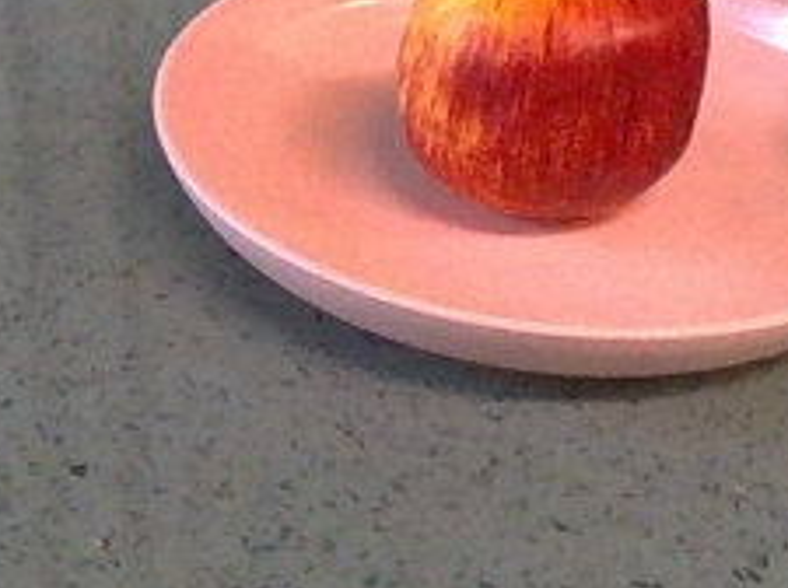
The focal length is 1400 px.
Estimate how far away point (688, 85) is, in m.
0.306
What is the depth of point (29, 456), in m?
0.270
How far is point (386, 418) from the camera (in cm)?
27.9
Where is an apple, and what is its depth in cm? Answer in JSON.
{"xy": [555, 29], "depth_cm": 29.4}
